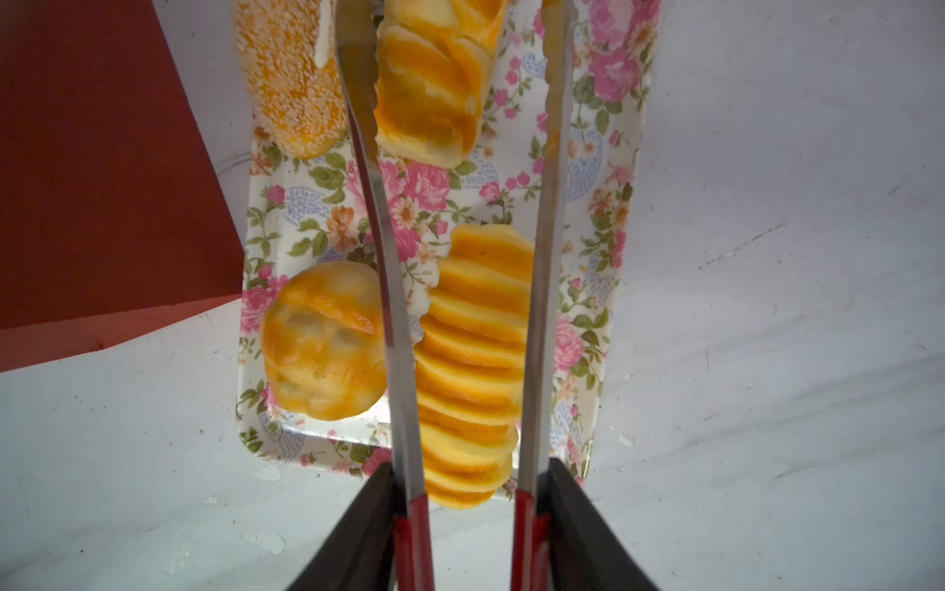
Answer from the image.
The horizontal direction the ribbed loaf at (x=475, y=357) must move in the image to reach the speckled oval loaf at (x=287, y=76) is left.
If the twisted bun at (x=435, y=87) were picked up and set down at the floral tray at (x=602, y=204), it would have traveled across the image to the right.
The way the twisted bun at (x=435, y=87) must go, vertically in the frame, to land at the floral tray at (x=602, y=204) is down.
Direction to move the gripper sideways, toward the round bun at (x=321, y=342): left.
For the speckled oval loaf at (x=287, y=76) versus the floral tray at (x=602, y=204) in the camera frame, the vertical direction is up.
Vertical direction in the photo, the twisted bun at (x=435, y=87) to the ribbed loaf at (x=475, y=357): down.
Toward the round bun at (x=321, y=342), the speckled oval loaf at (x=287, y=76) must move in the image in this vertical direction: down.
